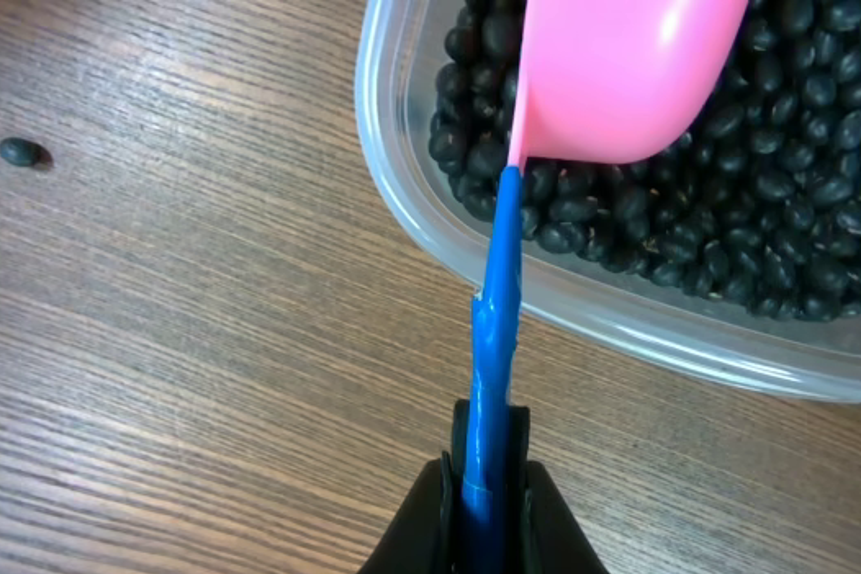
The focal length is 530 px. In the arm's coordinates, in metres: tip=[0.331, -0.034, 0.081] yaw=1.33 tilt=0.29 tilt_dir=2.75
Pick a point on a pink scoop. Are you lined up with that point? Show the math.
Pink scoop: pixel (621, 56)
Spot straight below the gripper: (486, 488)
Error right in the image ≈ 0.028 m
Error up in the image ≈ 0.081 m
Image right, in the arm's axes = (cos(yaw), sin(yaw)) = (cos(1.33), sin(1.33)) = (0.238, 0.971)
Image up, in the arm's axes = (-sin(yaw), cos(yaw)) = (-0.971, 0.238)
Move = error right * image right + error up * image up = 0.028 * (0.238, 0.971) + 0.081 * (-0.971, 0.238) = (-0.072, 0.046) m
Target = tip + move = (0.331, -0.034) + (-0.072, 0.046) = (0.259, 0.012) m
Distance to move = sqrt((-0.072)^2 + 0.046^2) = 0.085 m
Lined up (within 0.02 m)? 0.085 >= 0.02, so no
